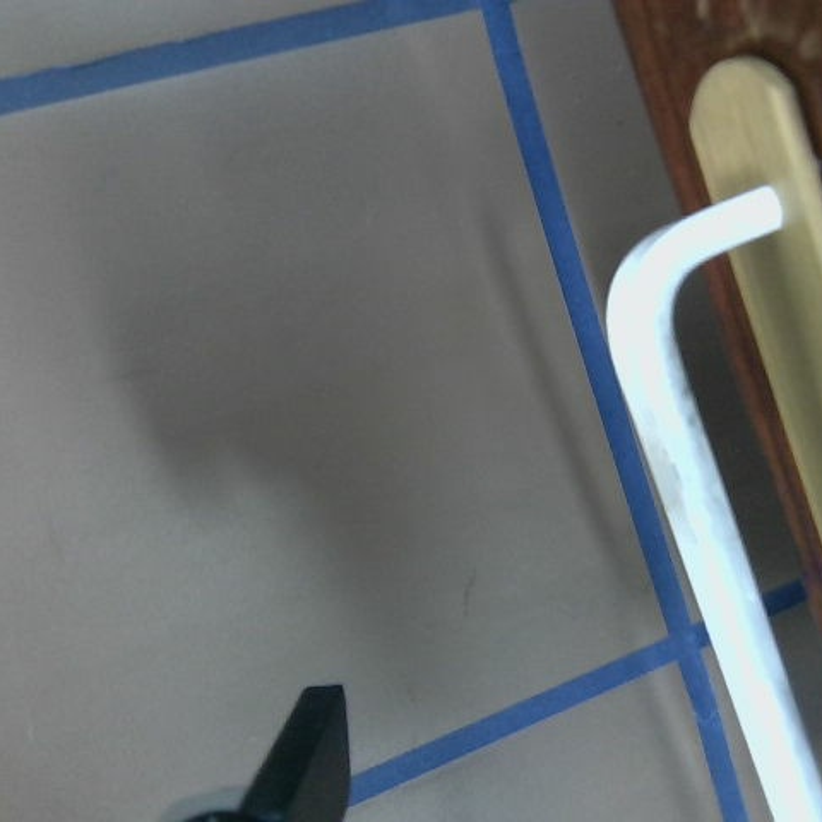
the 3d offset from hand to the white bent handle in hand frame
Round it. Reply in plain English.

1 centimeter right, 8 centimeters up and 3 centimeters back from the fingertips.

